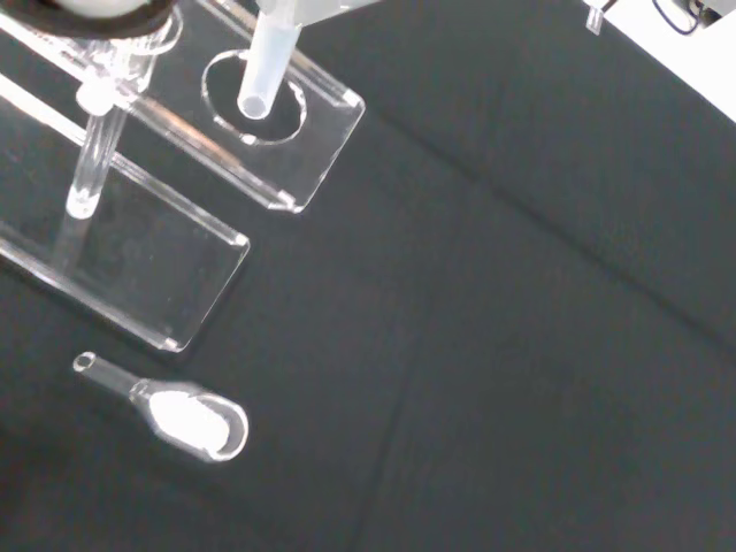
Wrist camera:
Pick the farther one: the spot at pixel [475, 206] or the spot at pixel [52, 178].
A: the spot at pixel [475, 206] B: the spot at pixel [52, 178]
A
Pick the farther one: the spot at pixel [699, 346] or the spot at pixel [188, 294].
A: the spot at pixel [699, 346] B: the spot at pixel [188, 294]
A
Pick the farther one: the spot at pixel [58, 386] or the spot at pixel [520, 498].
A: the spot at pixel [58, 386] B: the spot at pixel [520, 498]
B
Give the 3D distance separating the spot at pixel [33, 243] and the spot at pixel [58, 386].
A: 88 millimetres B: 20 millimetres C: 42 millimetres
A
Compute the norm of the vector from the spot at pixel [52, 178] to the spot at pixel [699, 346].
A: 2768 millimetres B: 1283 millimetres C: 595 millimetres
C
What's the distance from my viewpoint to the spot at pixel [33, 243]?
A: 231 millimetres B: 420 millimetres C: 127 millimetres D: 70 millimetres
B
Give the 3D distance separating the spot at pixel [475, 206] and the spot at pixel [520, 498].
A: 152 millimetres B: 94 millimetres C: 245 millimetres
C
